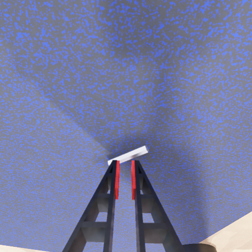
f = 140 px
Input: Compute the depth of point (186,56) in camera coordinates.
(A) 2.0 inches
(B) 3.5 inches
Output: B
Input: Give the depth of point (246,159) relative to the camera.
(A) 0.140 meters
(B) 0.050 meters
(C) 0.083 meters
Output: A
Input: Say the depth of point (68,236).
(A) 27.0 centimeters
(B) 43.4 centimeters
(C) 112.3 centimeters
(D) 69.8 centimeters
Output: A
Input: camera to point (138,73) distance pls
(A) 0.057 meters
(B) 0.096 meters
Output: B
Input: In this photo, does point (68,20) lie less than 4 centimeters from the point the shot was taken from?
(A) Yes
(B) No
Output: B
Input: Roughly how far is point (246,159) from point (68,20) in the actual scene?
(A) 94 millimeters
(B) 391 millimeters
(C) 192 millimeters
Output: C
